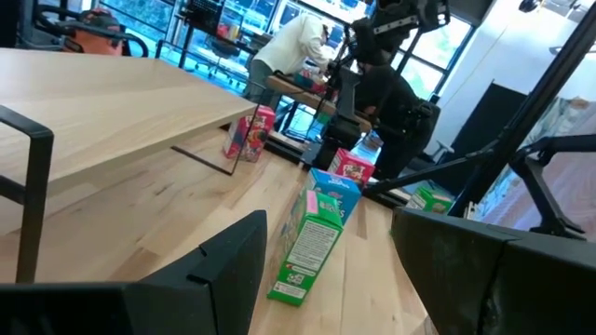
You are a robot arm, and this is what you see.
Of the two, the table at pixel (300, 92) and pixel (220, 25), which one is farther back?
pixel (220, 25)
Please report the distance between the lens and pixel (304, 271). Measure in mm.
337
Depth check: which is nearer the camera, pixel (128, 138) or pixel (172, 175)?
pixel (128, 138)
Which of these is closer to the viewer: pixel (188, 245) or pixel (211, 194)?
pixel (188, 245)
